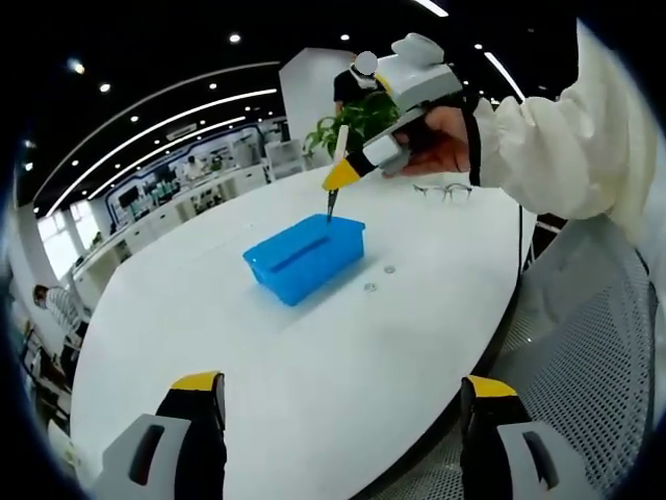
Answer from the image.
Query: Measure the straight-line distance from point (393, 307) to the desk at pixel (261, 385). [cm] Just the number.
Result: 17.6
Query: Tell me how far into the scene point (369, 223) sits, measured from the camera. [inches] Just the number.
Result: 18.1
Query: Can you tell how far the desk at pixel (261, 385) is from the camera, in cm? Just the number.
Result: 19.3
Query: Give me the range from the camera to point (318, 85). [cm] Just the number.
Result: 223.0
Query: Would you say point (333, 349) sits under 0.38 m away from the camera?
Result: Yes.
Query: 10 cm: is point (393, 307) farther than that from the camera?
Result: Yes.
